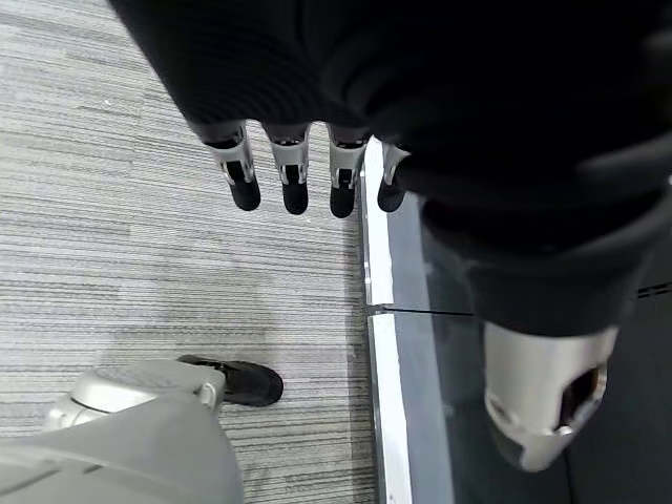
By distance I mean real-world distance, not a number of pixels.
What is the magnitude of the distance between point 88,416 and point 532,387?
0.855 ft

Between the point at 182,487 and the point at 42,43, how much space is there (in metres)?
0.88

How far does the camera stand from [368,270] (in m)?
0.59

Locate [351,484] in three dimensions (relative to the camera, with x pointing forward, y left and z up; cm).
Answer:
(56.8, -1.6, -36.7)

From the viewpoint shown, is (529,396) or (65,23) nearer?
(529,396)

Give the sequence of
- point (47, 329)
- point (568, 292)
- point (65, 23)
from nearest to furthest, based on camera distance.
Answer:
point (568, 292)
point (47, 329)
point (65, 23)

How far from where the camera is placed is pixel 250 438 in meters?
0.54

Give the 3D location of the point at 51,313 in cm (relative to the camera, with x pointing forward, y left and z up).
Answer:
(50.8, 44.7, -6.5)

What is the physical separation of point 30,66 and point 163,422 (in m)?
0.80

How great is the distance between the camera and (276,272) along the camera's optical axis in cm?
63.2

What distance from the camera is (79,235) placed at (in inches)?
21.64

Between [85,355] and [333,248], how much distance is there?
452 millimetres

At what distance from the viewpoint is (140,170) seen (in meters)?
0.61

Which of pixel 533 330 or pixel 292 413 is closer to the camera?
pixel 533 330

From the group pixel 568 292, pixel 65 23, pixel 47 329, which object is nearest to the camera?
pixel 568 292

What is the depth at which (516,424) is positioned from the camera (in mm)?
72

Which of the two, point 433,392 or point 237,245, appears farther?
point 237,245

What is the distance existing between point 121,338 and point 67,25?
0.65m

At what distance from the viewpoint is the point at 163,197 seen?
0.61 meters

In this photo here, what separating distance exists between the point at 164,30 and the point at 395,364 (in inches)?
19.36

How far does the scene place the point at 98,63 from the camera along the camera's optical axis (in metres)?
0.65

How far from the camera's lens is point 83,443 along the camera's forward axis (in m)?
0.13

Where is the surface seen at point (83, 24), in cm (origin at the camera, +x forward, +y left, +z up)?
(66.0, 52.5, 50.3)
